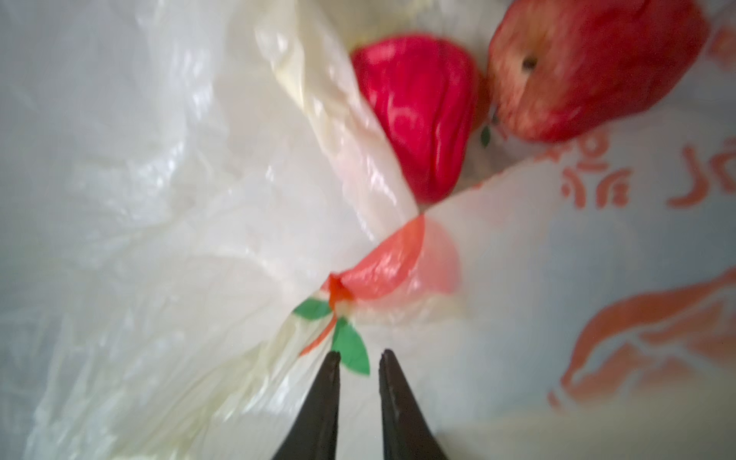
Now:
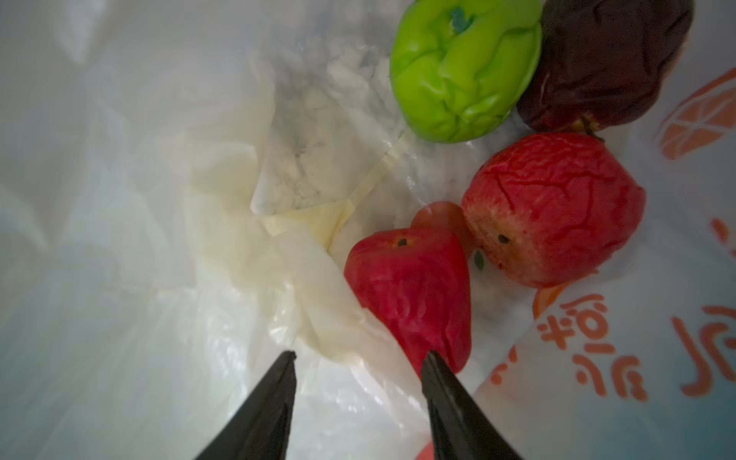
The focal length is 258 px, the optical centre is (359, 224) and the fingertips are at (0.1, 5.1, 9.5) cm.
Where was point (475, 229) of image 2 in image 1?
[496, 71]
